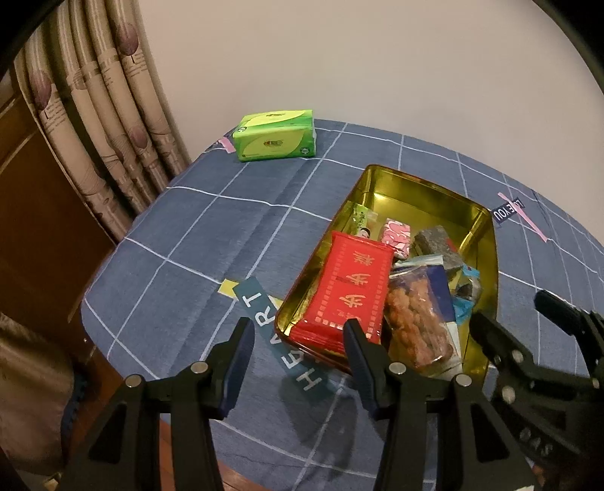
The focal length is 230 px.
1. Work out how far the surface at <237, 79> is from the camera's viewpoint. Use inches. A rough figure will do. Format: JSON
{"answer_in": 18}
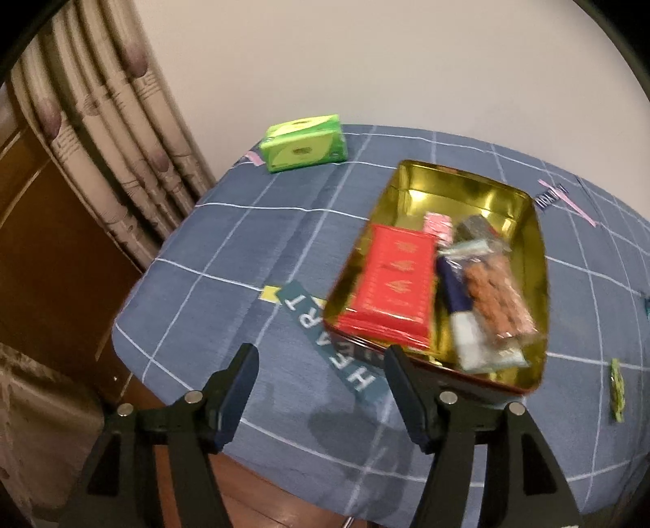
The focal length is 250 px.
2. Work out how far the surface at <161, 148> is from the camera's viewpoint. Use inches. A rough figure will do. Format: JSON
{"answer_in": 23}
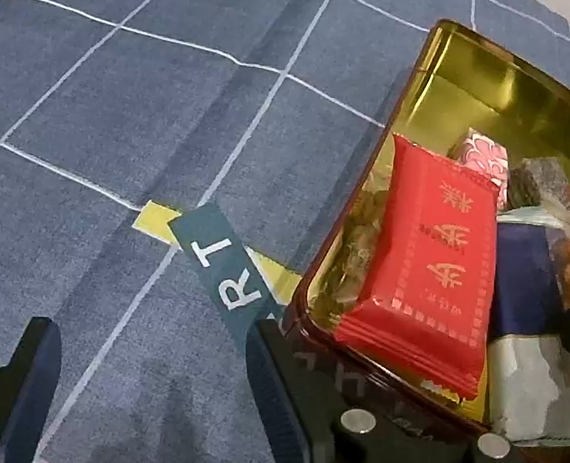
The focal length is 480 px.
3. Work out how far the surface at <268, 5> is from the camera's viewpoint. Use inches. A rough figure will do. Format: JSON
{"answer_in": 13}
